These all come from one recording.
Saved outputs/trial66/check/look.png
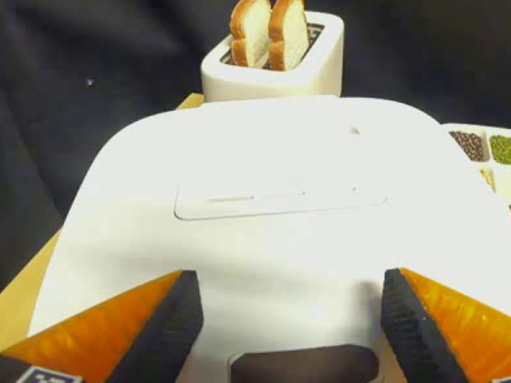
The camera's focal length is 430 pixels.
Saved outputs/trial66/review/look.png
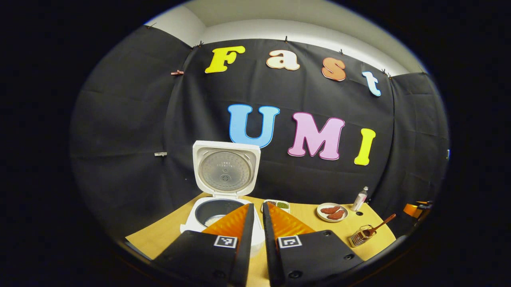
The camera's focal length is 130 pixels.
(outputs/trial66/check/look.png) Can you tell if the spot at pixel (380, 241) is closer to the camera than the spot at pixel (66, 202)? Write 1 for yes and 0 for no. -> 1
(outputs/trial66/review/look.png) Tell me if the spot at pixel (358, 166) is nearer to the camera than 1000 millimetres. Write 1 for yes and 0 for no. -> 1
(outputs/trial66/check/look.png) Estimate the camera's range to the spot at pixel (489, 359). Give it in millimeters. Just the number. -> 95
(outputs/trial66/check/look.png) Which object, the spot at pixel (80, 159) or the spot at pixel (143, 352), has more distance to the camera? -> spot at pixel (80, 159)
